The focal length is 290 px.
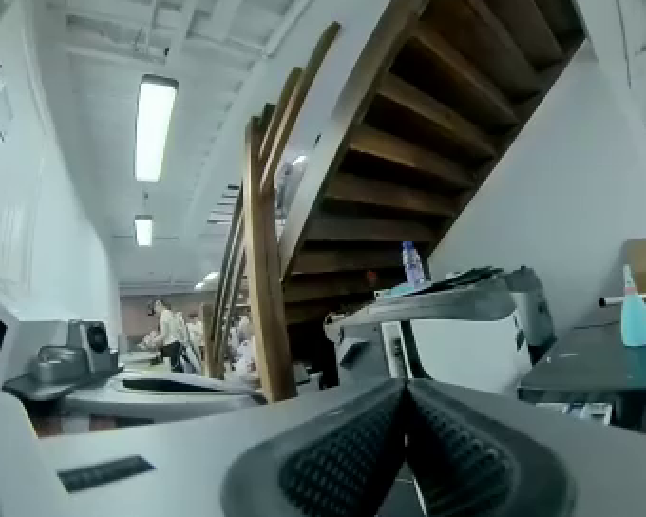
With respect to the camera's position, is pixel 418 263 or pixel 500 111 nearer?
pixel 418 263

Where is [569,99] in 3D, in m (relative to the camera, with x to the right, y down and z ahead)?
(1.623, -1.113, 1.288)

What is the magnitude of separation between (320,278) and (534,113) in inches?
78.49

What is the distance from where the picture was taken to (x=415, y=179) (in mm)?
1803

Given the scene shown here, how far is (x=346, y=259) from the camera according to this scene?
6.593 feet

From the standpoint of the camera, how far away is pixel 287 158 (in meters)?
2.173

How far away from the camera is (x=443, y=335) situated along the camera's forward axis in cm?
79.4

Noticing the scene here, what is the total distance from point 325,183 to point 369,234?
601 mm

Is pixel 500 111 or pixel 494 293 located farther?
pixel 500 111

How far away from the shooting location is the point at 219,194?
336.0 centimetres

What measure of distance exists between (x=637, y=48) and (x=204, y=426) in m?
3.216

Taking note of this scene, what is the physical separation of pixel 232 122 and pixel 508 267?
7.564 ft

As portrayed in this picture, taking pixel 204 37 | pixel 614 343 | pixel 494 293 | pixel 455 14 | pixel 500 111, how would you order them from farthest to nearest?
pixel 500 111 → pixel 204 37 → pixel 455 14 → pixel 494 293 → pixel 614 343

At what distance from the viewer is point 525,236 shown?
1.634m

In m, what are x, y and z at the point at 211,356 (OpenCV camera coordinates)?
(-1.304, 1.110, 3.330)

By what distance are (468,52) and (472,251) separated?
141.8cm

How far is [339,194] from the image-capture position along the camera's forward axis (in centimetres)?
149.0

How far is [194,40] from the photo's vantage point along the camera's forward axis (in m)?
1.210

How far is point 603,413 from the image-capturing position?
12.64 inches

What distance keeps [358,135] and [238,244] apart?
4.408ft

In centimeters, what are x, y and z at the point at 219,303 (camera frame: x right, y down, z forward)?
(-100.5, 43.0, 285.0)

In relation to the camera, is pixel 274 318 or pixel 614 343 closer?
pixel 614 343

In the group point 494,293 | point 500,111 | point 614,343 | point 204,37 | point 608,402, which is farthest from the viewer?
point 500,111
